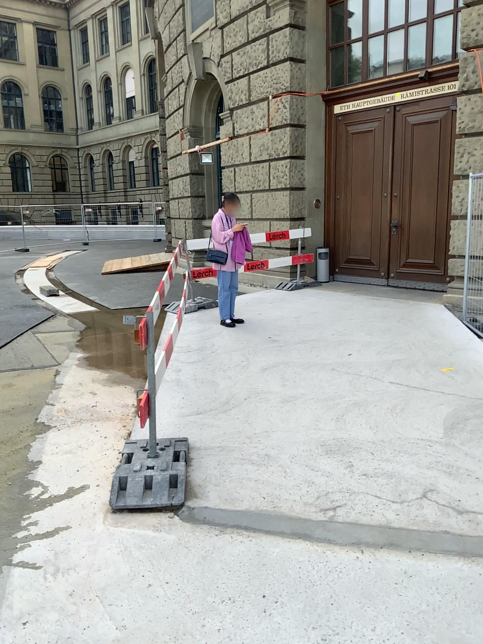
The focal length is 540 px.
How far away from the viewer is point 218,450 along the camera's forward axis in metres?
3.49

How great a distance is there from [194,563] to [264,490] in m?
0.69

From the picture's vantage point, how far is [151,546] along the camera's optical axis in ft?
8.36

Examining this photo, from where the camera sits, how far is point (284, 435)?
3686mm

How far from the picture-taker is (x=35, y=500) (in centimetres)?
296

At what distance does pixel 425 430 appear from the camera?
3723mm

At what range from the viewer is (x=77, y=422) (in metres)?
4.13

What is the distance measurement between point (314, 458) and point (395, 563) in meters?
0.98

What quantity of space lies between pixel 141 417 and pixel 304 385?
1.85 meters

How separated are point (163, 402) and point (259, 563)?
2.05m

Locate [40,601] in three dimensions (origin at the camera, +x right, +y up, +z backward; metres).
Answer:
(-0.83, -1.15, -2.19)

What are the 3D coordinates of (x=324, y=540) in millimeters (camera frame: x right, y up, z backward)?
(397, -1070, -2594)

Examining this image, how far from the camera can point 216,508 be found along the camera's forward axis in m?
2.84

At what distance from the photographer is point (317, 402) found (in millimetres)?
4227

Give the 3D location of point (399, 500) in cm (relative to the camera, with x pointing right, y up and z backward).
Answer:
(85, -97, -289)

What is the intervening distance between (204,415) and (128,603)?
1939 millimetres

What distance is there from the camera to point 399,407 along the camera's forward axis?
410 centimetres
